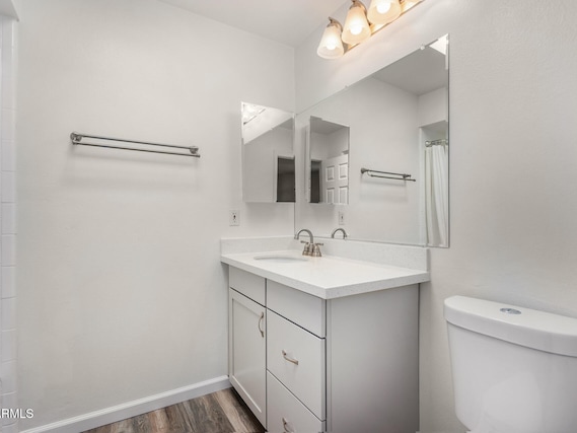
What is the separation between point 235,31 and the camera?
192cm

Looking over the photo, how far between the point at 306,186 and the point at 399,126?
2.56 ft

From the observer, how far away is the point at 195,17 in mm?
1780

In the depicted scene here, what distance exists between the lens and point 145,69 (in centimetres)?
162

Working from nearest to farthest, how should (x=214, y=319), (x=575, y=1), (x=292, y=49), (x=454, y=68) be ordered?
(x=575, y=1)
(x=454, y=68)
(x=214, y=319)
(x=292, y=49)

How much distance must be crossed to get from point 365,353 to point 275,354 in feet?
1.35

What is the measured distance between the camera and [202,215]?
1777 mm

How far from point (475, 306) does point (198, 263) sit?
4.66ft

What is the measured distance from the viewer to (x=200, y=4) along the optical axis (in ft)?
5.59

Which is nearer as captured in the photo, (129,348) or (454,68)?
(454,68)

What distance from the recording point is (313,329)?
1045 millimetres

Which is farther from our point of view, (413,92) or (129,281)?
(129,281)

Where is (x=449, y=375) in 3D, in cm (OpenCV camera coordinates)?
(65, 64, 116)

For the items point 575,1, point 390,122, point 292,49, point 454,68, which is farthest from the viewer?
point 292,49

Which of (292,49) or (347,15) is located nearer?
(347,15)

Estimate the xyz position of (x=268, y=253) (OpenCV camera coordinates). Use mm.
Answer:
(-141, 253, 1981)

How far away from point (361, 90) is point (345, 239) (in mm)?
848

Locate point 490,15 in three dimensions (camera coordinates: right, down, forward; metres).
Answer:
(0.73, -0.73, 1.05)

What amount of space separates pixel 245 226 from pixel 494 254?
137 cm

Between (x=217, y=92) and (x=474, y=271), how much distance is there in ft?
5.62

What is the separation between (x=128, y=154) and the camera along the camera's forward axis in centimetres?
157

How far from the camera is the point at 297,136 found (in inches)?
82.5

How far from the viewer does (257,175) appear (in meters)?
1.93
